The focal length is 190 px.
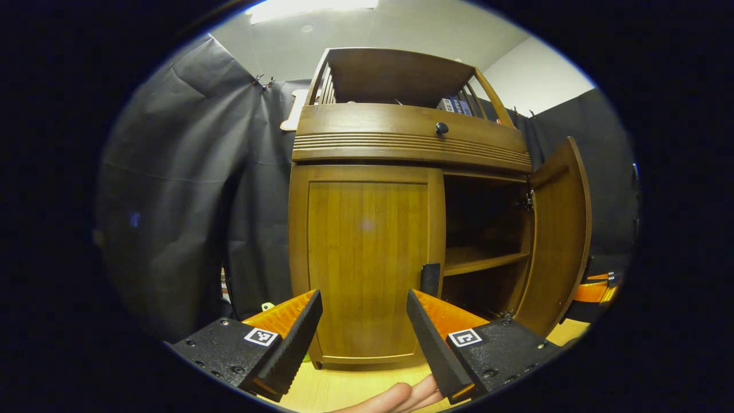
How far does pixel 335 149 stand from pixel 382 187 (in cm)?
10.8

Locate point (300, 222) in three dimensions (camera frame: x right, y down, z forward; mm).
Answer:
(-106, 23, 282)

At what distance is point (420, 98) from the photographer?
0.655 metres

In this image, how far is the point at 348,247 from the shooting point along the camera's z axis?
0.940ft

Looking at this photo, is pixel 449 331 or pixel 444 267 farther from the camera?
pixel 444 267

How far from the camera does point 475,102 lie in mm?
465

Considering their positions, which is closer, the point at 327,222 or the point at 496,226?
the point at 327,222

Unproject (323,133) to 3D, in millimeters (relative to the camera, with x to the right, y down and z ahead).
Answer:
(-75, -154, 297)

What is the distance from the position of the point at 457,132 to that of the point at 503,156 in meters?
0.128

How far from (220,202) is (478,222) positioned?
88.6 cm

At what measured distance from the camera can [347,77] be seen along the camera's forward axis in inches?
21.22

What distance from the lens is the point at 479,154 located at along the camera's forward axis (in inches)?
12.06

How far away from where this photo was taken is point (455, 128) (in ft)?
1.023

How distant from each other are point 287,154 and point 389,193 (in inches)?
22.12

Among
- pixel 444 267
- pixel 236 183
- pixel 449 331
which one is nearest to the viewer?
pixel 449 331

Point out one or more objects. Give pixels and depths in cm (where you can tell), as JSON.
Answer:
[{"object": "shoe cabinet", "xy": [367, 143], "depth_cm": 29.8}, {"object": "booth wall", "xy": [189, 189]}, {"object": "drawer knob", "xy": [441, 128], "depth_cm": 29.2}]

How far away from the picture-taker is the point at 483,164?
0.304 meters

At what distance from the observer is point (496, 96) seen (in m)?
0.365
